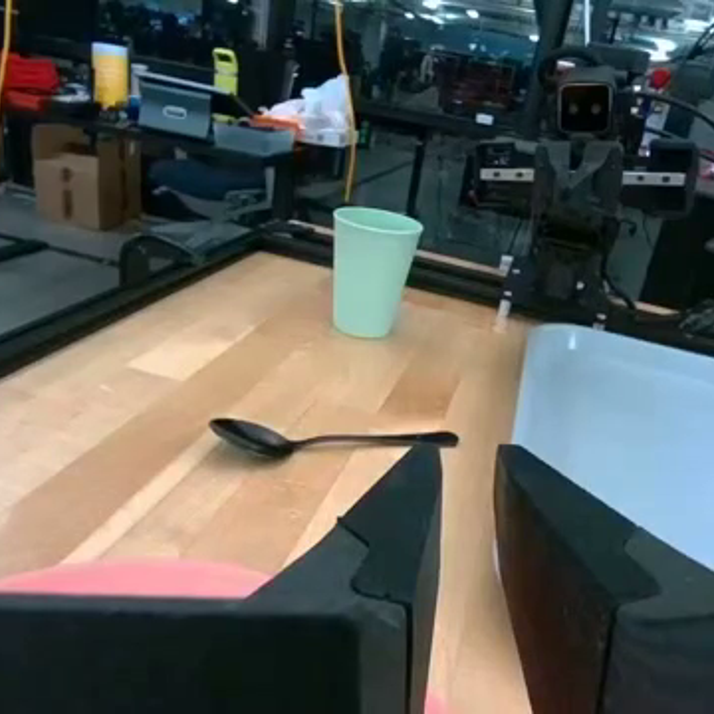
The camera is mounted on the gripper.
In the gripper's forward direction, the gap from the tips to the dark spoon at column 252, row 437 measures 10.3in.
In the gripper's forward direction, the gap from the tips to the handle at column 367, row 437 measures 11.9in.
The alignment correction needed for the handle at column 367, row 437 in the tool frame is 1.5in to the left and 5.7in down.
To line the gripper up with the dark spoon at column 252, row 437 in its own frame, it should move 4.2in to the left and 4.9in down.
